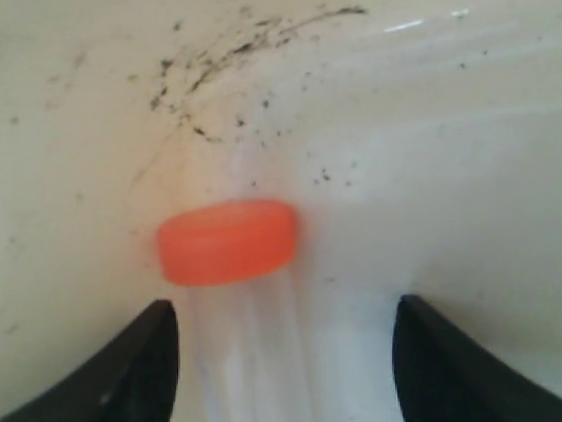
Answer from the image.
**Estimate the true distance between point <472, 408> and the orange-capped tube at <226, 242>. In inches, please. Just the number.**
2.2

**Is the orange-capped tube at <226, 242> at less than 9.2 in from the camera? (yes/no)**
Yes

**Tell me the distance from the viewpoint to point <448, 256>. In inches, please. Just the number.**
4.3

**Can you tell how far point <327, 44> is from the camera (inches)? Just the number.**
4.3

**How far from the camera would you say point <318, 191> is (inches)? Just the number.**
4.6

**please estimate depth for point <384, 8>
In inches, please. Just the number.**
4.0

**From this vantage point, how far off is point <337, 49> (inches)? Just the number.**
4.2

